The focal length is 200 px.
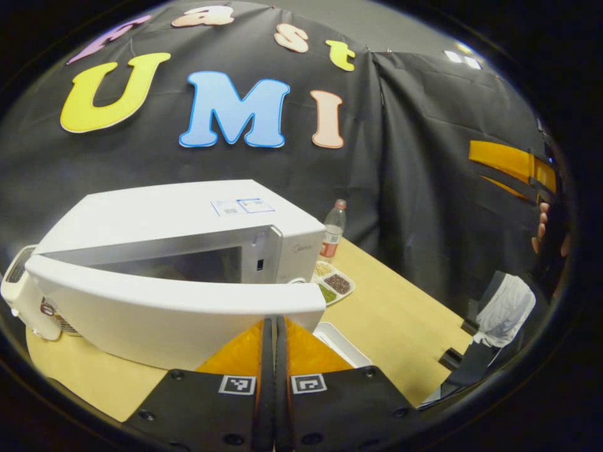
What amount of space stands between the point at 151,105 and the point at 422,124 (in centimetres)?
108.9

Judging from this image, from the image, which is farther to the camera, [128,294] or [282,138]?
[282,138]

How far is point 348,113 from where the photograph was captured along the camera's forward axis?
0.787 meters

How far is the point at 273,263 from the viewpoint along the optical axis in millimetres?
282

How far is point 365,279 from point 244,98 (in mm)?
769

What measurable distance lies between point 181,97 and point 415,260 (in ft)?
4.062

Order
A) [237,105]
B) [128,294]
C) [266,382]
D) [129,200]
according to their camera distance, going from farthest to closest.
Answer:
[237,105] > [129,200] > [128,294] > [266,382]

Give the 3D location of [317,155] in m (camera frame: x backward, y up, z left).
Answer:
(-0.768, 0.323, -0.072)

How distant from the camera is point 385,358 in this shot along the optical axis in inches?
12.99

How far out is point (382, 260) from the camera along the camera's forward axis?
3.486ft

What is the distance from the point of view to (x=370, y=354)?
1.115ft

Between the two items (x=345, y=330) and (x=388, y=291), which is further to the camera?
(x=388, y=291)

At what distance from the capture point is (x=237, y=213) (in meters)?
0.277

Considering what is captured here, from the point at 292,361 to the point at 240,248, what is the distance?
0.209 meters

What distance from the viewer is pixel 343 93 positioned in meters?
0.730

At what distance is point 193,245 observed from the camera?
0.691 ft

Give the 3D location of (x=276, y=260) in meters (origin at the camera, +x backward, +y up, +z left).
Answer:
(-0.276, -0.056, 0.034)

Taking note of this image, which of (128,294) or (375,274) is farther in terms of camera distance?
(375,274)

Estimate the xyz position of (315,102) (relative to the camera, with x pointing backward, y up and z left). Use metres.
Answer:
(-0.665, 0.563, -0.080)

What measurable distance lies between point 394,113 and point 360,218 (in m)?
0.665

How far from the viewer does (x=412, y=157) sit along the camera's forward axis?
0.821 metres

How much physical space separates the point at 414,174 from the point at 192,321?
1026mm

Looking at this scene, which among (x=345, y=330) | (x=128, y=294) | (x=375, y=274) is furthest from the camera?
(x=375, y=274)
